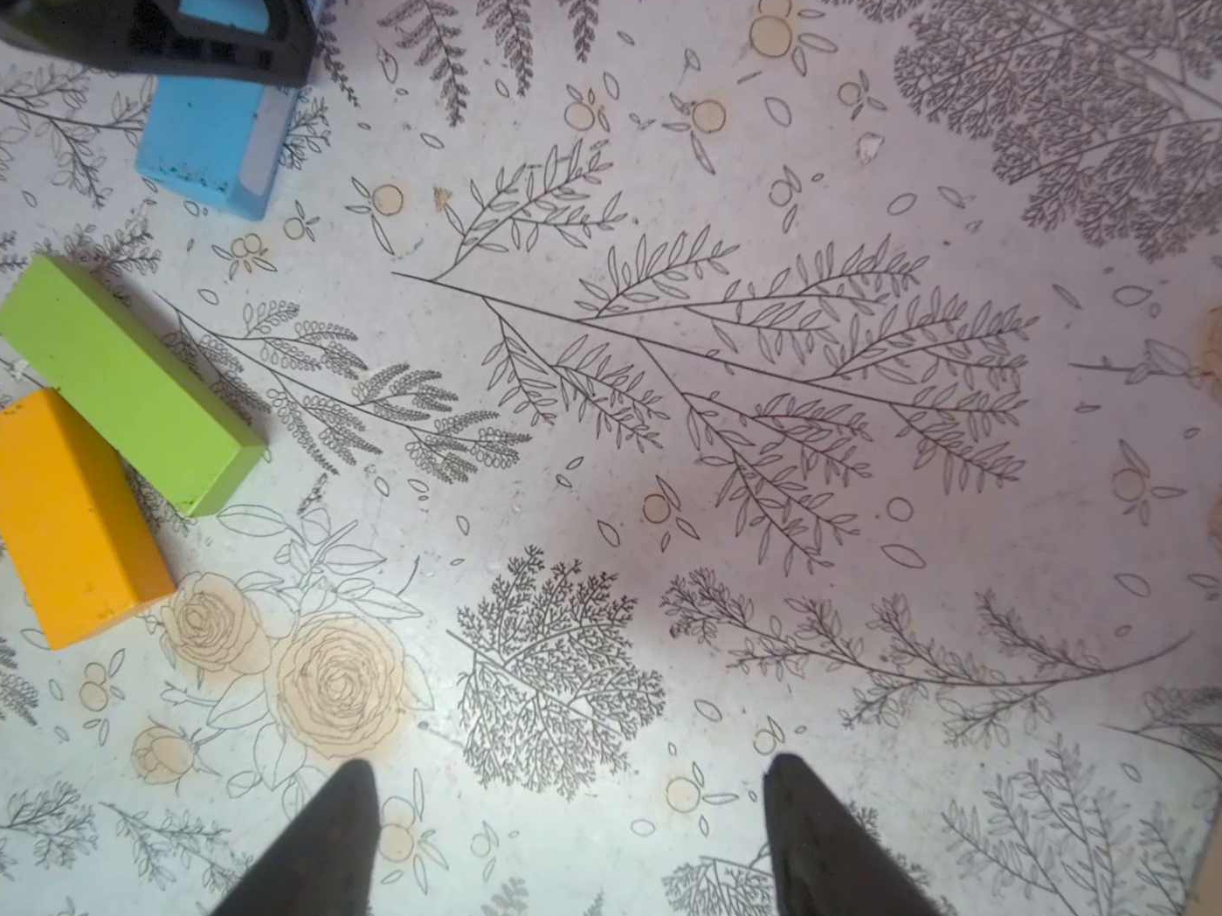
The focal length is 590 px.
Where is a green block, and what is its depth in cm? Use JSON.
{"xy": [190, 445], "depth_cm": 15.5}
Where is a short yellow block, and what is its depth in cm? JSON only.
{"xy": [45, 467], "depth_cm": 15.6}
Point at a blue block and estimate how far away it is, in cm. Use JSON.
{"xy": [208, 154], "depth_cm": 15.0}
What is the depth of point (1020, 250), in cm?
14.9
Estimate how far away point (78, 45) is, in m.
0.085
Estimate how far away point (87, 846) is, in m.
0.174
